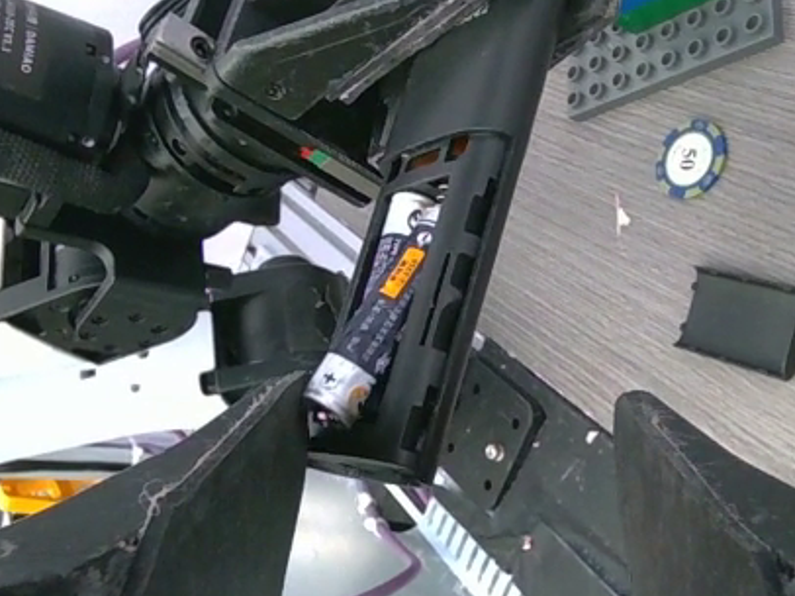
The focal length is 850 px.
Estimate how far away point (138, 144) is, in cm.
27.2
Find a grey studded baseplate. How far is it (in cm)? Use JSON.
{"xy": [617, 57], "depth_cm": 45.4}
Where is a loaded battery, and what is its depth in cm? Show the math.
Pixel: (357, 361)
Opposite edges: (326, 425), (428, 202)
Size in the image = sqrt((428 - 326)**2 + (425 - 202)**2) = 245 px
Physical size ~ 4.4 cm
Distance = focal length * physical size / size in the image = 850 * 4.4 / 245 = 15.3 cm
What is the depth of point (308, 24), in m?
0.177
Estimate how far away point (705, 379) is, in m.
0.394
